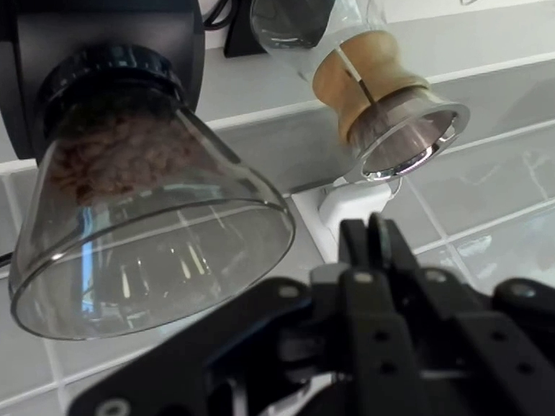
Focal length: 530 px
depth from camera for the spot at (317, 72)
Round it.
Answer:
51 centimeters
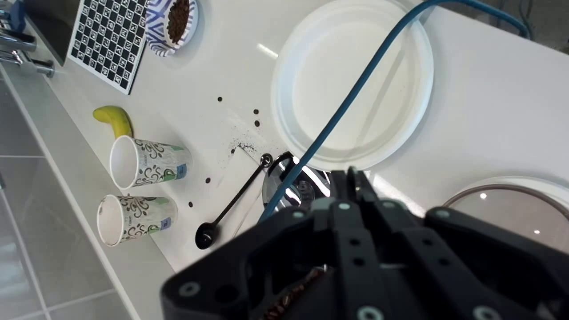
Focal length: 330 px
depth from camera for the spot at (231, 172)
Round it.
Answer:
54 centimeters
